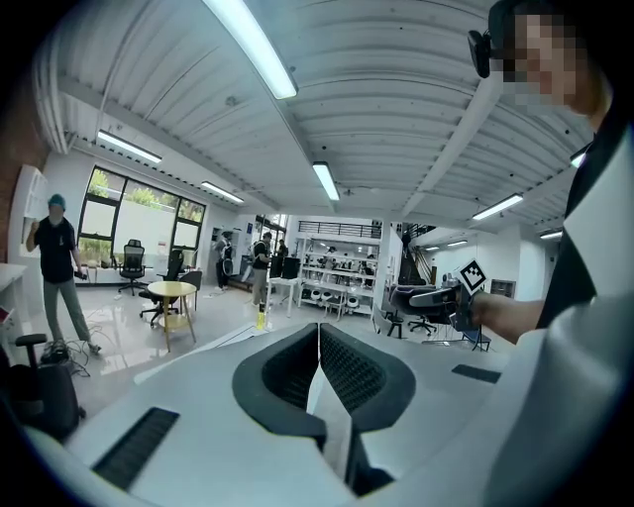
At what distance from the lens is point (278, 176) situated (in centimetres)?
309.8

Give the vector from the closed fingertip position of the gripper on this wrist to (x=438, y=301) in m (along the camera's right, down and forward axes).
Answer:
(0.247, 0.056, 0.152)

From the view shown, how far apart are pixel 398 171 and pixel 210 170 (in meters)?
3.667

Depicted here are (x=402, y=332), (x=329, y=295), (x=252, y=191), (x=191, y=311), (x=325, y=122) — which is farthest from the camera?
(x=329, y=295)

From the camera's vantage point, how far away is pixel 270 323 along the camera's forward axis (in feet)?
8.902

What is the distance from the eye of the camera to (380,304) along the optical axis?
3.862m

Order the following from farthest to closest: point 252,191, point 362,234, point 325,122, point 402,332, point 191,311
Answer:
point 362,234 → point 252,191 → point 402,332 → point 191,311 → point 325,122

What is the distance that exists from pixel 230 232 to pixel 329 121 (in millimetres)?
4853

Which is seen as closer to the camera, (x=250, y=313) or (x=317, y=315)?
(x=250, y=313)

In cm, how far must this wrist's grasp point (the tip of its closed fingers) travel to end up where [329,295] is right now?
423.1

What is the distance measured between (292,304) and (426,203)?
4.517 metres

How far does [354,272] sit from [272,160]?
133.16 inches

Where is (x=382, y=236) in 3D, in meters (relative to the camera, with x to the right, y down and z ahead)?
(1.841, -0.417, 4.108)

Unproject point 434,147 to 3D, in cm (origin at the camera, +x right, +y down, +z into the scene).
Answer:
(161.7, -145.5, 153.3)

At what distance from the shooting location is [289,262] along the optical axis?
342.9 cm

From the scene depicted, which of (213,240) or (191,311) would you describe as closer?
(191,311)

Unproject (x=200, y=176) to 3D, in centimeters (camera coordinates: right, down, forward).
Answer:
(-310.5, -194.5, 309.2)

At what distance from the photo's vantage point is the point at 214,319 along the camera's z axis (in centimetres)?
228.9

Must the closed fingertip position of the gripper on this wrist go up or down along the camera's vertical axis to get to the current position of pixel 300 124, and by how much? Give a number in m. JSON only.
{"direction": "up", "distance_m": 1.714}

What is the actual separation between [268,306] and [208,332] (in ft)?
4.878

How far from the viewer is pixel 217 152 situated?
2.145 metres

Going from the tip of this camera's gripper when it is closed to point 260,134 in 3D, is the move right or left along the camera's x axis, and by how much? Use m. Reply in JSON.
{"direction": "left", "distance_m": 0.872}

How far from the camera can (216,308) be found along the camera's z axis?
8.960ft

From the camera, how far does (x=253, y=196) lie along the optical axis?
12.658 feet

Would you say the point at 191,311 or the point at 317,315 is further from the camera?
the point at 317,315

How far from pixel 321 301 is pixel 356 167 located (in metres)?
3.348

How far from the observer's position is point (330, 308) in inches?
149.36
